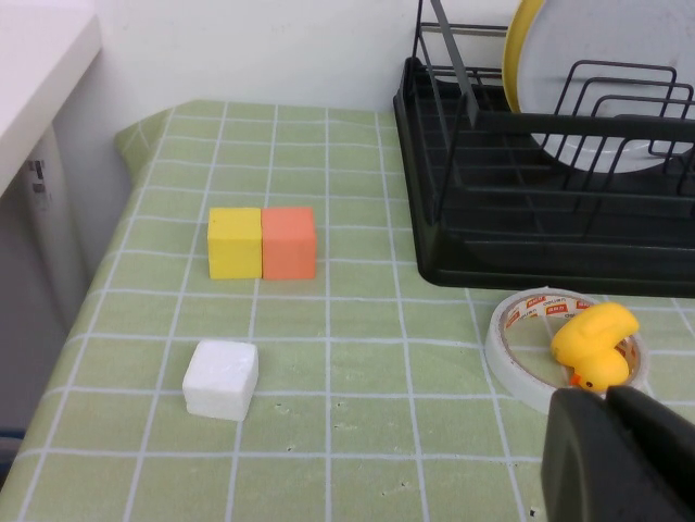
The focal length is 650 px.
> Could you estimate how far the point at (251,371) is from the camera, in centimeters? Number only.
38.0
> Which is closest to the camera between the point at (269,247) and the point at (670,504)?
point at (670,504)
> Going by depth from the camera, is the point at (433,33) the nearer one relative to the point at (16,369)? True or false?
True
